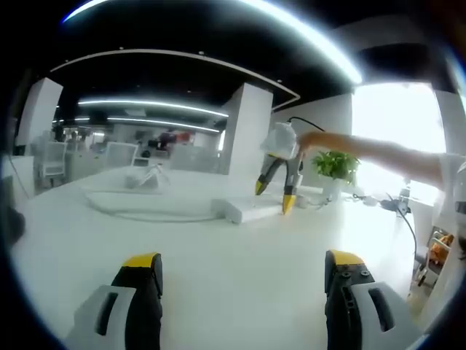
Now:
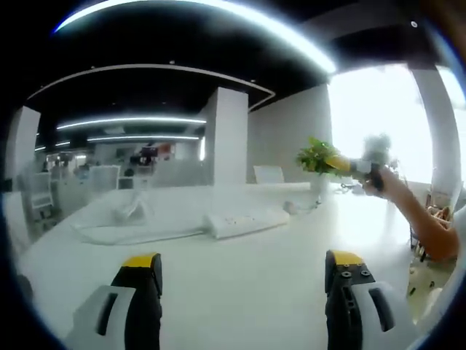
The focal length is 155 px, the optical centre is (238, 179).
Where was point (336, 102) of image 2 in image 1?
[358, 113]
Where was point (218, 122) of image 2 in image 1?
[240, 118]
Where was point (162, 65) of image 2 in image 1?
[191, 54]
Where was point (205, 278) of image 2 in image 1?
[208, 242]
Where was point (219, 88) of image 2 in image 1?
[245, 84]
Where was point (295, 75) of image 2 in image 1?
[321, 81]
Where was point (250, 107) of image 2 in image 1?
[273, 107]
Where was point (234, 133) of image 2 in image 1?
[255, 130]
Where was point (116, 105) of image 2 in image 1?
[141, 88]
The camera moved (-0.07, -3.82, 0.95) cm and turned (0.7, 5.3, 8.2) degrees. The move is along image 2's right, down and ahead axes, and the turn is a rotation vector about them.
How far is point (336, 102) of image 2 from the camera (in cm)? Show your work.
In image 1: (358, 113)
Lens distortion: too large to triangulate
Estimated depth ~ 181.1 cm
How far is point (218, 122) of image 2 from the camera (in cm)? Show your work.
In image 1: (240, 118)
Lens distortion: small
With the camera's turn undone = (240, 118) rotated by (-0.7, -5.3, -8.2) degrees = (217, 121)
Parallax in x = 217 - 218 = -1 px, too small to triangulate
Estimated depth ~ 283.0 cm
